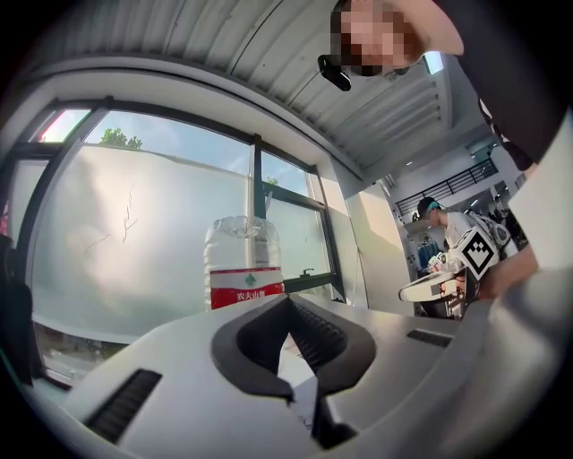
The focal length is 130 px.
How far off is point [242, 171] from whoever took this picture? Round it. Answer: 113 centimetres
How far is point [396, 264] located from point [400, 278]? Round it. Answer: 13 centimetres
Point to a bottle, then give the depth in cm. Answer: [244, 264], 31 centimetres
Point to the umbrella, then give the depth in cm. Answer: no umbrella visible
